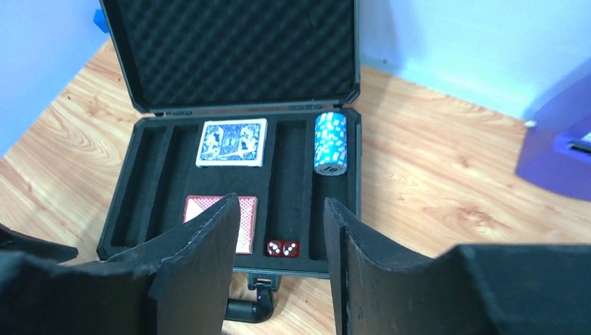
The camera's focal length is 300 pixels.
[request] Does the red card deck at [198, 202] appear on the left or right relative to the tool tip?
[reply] Left.
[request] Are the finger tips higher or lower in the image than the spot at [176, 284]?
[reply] Higher.
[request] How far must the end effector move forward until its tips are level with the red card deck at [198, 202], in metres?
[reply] 0.119m.
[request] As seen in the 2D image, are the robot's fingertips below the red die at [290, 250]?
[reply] No.
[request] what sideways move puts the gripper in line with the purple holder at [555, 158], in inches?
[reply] Right by 11.2in.
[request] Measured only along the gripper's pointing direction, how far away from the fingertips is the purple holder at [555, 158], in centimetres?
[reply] 12.6cm.
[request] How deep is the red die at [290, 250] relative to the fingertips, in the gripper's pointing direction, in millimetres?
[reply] 60mm.
